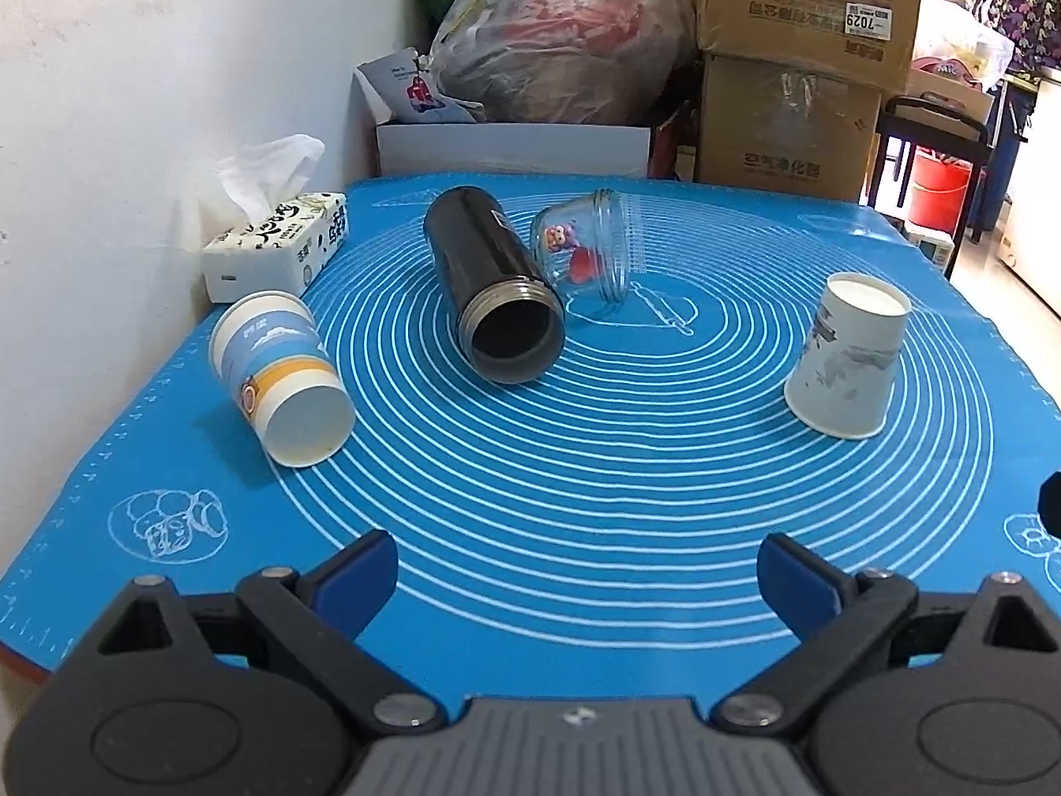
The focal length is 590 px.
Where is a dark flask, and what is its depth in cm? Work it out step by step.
Position in the image: (496, 285)
Endpoints: (448, 297), (539, 270)
Span in pixels = √((539 - 448)² + (297 - 270)²) = 95 px
Physical span ≈ 5.6 cm
Depth = focal length × physical span / span in pixels = 590 × 5.6 / 95 = 34.8 cm
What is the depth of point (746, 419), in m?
0.327
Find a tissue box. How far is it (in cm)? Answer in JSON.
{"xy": [279, 242], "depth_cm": 39.6}
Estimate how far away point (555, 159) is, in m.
0.680
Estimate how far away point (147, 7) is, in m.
0.264
